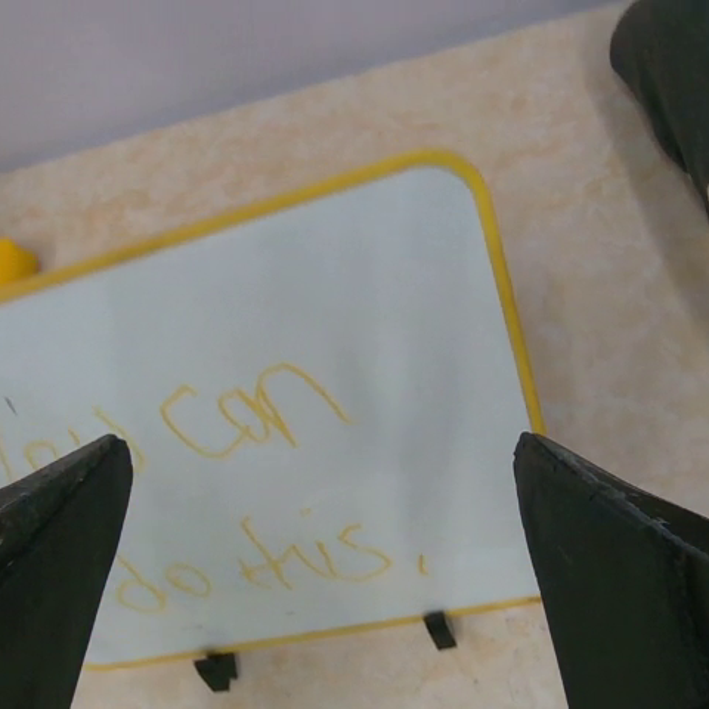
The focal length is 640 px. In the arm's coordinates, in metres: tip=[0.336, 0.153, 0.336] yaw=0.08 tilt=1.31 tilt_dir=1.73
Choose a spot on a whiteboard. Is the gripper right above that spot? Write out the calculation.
Whiteboard: at (285, 346)
Spot straight below the gripper: (454, 566)
Error right in the picture ≈ -0.053 m
Error up in the picture ≈ 0.080 m
Picture right, in the arm's axes = (cos(yaw), sin(yaw)) = (cos(0.08), sin(0.08)) = (0.997, 0.080)
Picture up, in the arm's axes = (-sin(yaw), cos(yaw)) = (-0.080, 0.997)
Move = error right × picture right + error up × picture up = -0.053 × (0.997, 0.080) + 0.080 × (-0.080, 0.997) = (-0.059, 0.076) m
New position = tip + move = (0.336, 0.153) + (-0.059, 0.076) = (0.277, 0.229) m
Length of the move = √((-0.059)² + 0.076²) = 0.096 m
Lined up (within 0.02 m)? 0.096 ≥ 0.02, so no
